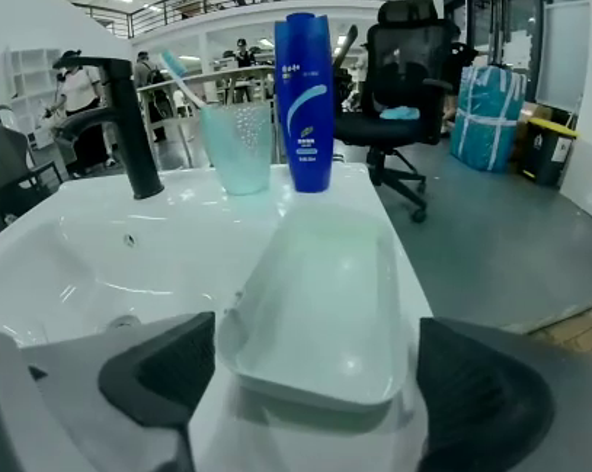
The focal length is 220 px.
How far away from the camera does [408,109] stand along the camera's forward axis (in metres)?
0.861

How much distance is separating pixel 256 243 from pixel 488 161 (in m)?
2.153

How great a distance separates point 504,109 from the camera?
1.096 metres

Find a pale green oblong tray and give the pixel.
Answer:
(323, 310)

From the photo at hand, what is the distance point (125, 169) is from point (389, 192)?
4.193 ft

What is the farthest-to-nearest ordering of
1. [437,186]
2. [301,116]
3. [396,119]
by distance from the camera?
[437,186]
[396,119]
[301,116]

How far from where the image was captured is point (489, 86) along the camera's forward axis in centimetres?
106.9

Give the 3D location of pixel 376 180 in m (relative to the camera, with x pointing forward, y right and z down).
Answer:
(1.100, 0.430, -0.293)

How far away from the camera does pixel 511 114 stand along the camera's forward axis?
1096mm

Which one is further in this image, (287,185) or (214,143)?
(287,185)

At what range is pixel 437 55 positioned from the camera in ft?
2.398

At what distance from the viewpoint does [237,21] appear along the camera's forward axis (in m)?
3.396

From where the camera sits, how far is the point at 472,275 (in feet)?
2.287

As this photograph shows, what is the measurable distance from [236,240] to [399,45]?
1.352 meters

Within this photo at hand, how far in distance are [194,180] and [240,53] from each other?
14.420ft

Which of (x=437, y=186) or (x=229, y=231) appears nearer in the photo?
(x=229, y=231)

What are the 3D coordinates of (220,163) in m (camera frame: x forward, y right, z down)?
(0.227, -0.084, -0.078)

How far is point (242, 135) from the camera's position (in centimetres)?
20.2
